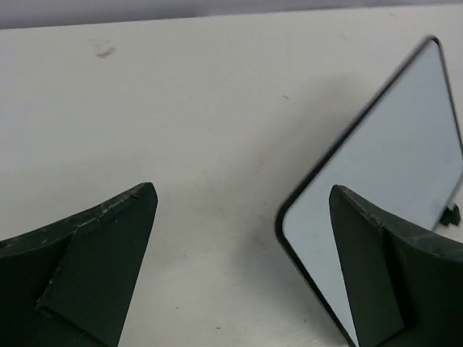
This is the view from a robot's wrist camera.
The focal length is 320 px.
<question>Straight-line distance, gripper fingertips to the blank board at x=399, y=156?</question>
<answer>The gap from the gripper tips to the blank board is around 234 mm.</answer>
